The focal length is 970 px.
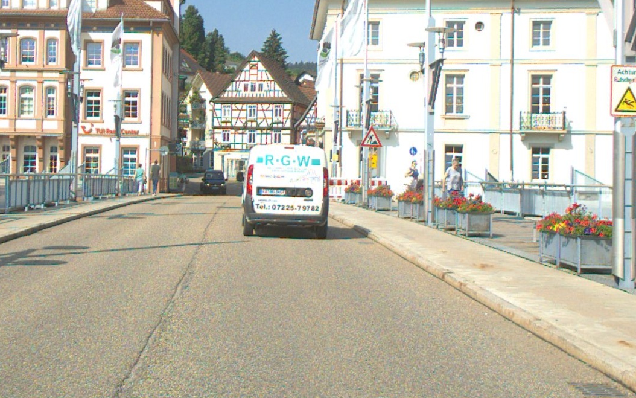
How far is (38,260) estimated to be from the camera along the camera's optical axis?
43.9 feet

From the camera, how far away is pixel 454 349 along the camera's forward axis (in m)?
7.95

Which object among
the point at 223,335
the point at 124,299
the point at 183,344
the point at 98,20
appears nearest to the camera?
the point at 183,344

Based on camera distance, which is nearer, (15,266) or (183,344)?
(183,344)

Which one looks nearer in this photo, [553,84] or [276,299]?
[276,299]

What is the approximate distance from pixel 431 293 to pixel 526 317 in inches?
80.3

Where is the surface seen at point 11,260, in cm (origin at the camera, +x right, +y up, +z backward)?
(-425, -82, -1330)

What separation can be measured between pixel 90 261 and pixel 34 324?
207 inches

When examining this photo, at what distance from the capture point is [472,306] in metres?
10.5

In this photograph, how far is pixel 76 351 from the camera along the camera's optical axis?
7270 mm

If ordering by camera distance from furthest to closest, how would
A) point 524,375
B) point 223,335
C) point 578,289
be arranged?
point 578,289, point 223,335, point 524,375

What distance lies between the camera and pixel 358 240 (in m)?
19.1

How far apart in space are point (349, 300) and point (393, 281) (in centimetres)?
198

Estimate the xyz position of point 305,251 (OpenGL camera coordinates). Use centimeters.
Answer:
(-22, -83, -1622)

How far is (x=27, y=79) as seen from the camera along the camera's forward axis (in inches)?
2387

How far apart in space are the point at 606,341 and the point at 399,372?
6.58 ft

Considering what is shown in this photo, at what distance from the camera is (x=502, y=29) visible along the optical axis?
51934mm

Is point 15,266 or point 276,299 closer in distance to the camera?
point 276,299

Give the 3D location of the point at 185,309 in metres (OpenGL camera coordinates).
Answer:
(-1.29, -1.02, -9.43)

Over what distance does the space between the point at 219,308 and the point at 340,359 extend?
2392 mm

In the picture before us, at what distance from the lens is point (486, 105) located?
52.1 m

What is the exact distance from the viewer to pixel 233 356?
7384mm

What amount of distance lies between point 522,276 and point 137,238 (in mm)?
7696
